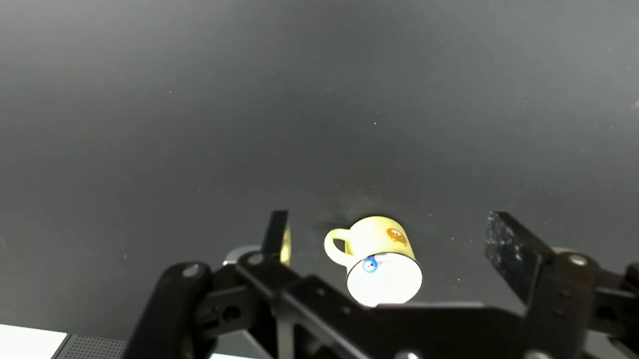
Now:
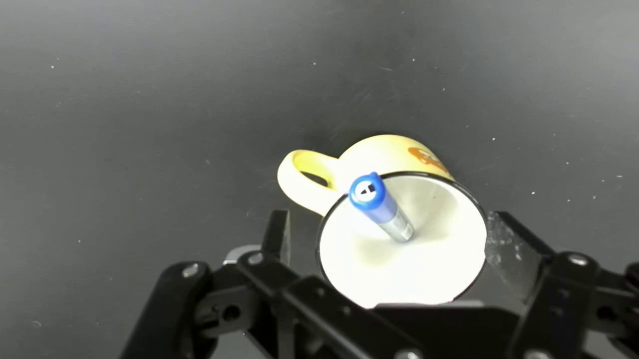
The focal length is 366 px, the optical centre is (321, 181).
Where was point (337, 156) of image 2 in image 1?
[349, 228]
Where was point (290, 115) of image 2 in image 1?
[324, 208]
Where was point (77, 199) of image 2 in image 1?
[203, 251]
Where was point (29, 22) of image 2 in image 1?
[188, 170]
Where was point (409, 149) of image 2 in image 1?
[387, 231]
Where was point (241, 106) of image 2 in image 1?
[299, 205]
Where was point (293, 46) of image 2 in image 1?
[327, 177]
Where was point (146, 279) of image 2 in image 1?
hidden
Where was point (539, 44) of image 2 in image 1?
[449, 174]
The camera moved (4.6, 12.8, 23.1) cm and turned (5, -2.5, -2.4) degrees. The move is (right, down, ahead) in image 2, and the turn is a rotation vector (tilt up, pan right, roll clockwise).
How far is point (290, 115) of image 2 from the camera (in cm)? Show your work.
Match in image 1: (324, 208)
Lens distortion: small
Without the rotation = (324, 208) rotated by (-5, 2.5, 2.4) degrees = (338, 241)
Parallax in y = 241 - 115 = 126 px
Pixels from centre = 241 - 181 = 60 px
Depth = (focal length * move down - pixels from centre * move ahead) / parallax = (366 * 12.8 - 60 * 23.1) / 126 = (4684.8 - 1386) / 126 = 3298.8 / 126 = 26.2 cm
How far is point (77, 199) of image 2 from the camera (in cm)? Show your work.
Match in image 1: (203, 251)
Lens distortion: small
Without the rotation = (203, 251) rotated by (-5, 2.5, 2.4) degrees = (215, 279)
Parallax in x = 215 - 77 = 138 px
Pixels from centre = 215 - 321 = -106 px
Depth = (focal length * move right - pixels from centre * move ahead) / parallax = (366 * 4.6 - (-106) * 23.1) / 138 = (1683.6 - (-2448.6)) / 138 = 4132.2 / 138 = 29.9 cm
